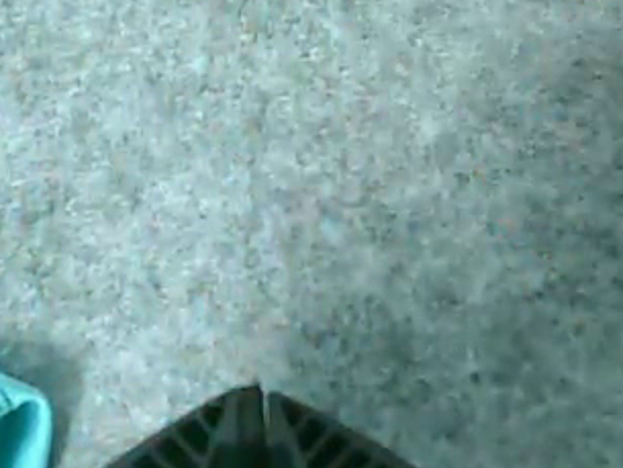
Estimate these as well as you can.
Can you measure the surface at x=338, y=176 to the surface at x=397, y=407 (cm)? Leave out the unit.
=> 3.8
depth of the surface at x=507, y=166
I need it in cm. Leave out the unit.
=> 14.7
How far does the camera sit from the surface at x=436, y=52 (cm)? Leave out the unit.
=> 15.2
